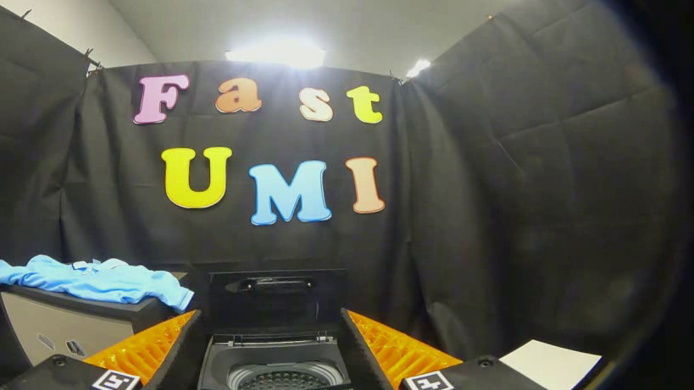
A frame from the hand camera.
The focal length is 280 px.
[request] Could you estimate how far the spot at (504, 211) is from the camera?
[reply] I'd estimate 88.0 cm.
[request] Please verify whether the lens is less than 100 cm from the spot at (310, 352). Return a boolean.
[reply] True
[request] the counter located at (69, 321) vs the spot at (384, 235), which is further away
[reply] Probably the spot at (384, 235).
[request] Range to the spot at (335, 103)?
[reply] The depth is 137.0 cm.
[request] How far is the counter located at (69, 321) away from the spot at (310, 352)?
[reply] About 56.9 cm, straight-line.
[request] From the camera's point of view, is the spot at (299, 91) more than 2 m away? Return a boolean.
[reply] False
